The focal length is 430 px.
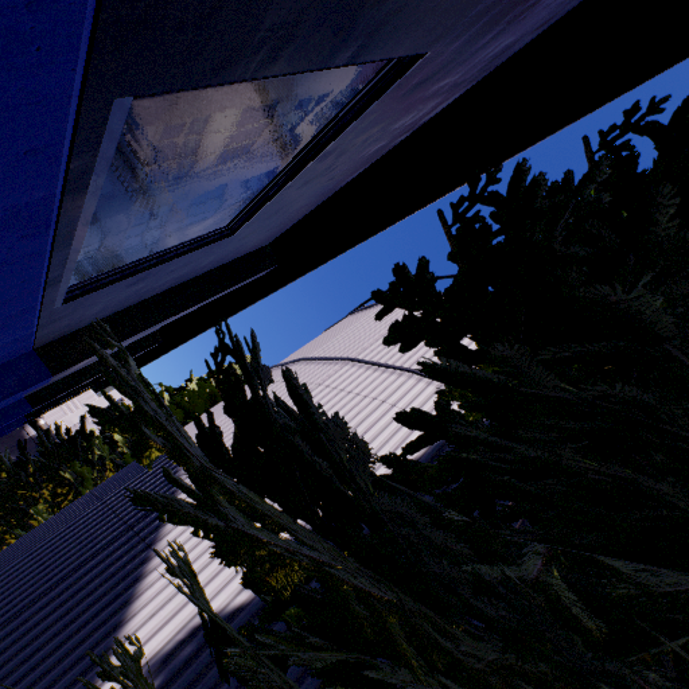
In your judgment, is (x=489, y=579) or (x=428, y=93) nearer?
(x=489, y=579)

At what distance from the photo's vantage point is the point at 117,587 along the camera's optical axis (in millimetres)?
4777

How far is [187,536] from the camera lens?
520 centimetres

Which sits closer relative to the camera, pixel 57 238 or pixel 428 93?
pixel 57 238

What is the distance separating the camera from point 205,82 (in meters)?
2.29

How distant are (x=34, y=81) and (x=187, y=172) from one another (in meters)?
2.09

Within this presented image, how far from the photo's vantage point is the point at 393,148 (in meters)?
6.73

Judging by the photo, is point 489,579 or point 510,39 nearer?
point 489,579

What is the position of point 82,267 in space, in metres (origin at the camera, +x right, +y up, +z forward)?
(-2.76, 0.80, 4.71)

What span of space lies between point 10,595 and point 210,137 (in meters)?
5.89

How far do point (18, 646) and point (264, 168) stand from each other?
5.65 metres

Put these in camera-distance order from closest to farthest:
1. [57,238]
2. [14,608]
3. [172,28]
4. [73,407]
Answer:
[172,28]
[57,238]
[14,608]
[73,407]

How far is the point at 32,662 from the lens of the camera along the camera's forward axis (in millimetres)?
4211

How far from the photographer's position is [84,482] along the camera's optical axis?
17077 mm

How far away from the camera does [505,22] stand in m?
3.87

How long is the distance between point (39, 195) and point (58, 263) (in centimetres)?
143

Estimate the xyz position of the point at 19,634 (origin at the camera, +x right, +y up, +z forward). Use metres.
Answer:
(-3.48, -3.13, 4.57)

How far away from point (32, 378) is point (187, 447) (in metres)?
6.73

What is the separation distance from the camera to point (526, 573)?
5.98ft

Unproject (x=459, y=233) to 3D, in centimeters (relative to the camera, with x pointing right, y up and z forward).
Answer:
(67, 63, 250)

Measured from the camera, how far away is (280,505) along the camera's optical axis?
2.31m

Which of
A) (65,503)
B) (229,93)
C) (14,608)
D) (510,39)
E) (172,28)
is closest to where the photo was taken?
(172,28)

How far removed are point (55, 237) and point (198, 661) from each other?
3.83m
